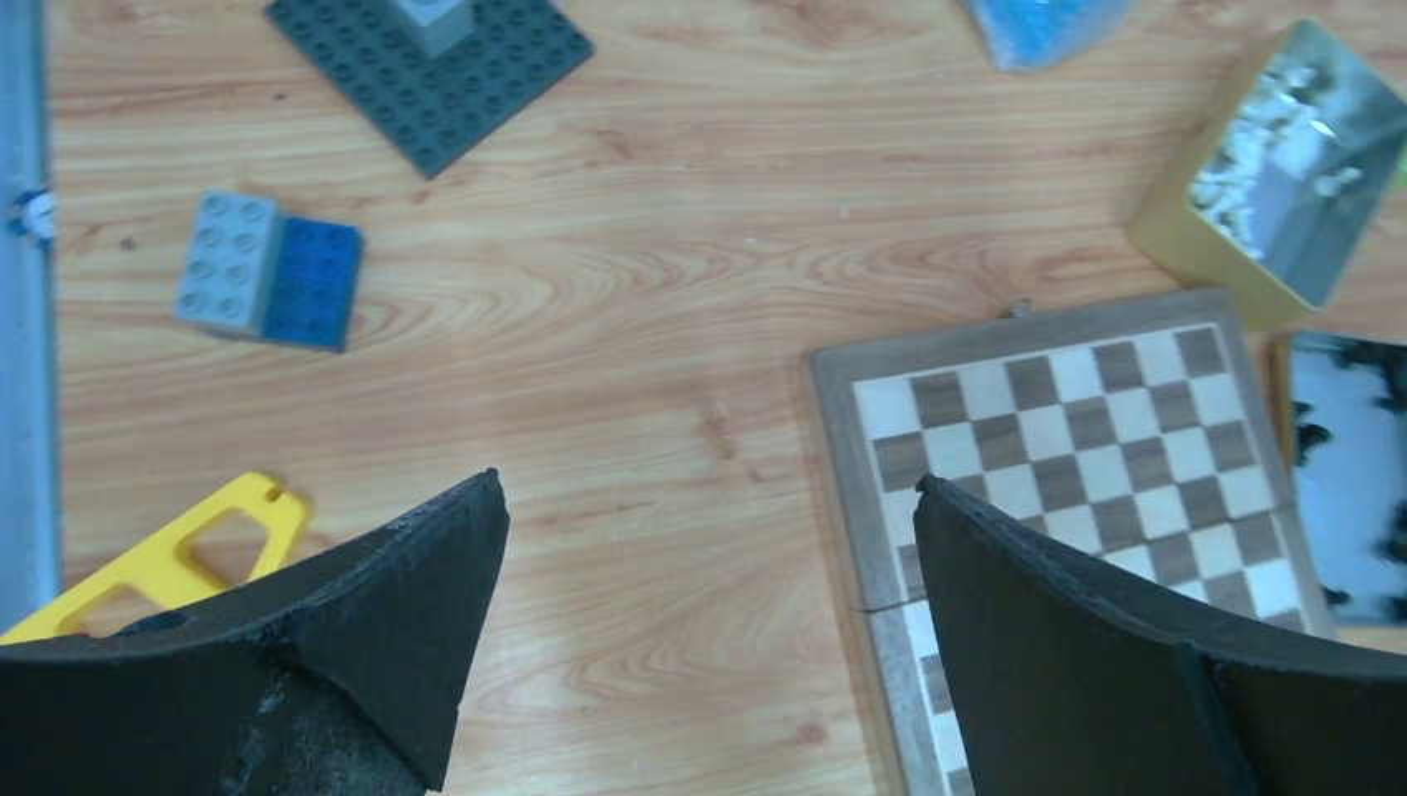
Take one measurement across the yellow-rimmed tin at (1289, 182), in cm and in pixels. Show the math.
Physical span ≈ 12.6 cm
Endpoints: (1208, 125), (1363, 234)
Span in pixels = √((1363 − 1208)² + (234 − 125)²) = 189 px
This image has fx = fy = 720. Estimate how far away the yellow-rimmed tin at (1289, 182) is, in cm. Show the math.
Distance = focal length × physical span ÷ span in pixels = 720 × 12.6 ÷ 189 = 48.0 cm
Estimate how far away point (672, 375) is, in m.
0.405
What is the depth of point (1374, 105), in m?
0.493
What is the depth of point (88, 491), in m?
0.341
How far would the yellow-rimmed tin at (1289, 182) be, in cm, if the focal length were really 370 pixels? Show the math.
Distance = focal length × physical span ÷ span in pixels = 370 × 12.6 ÷ 189 = 24.7 cm
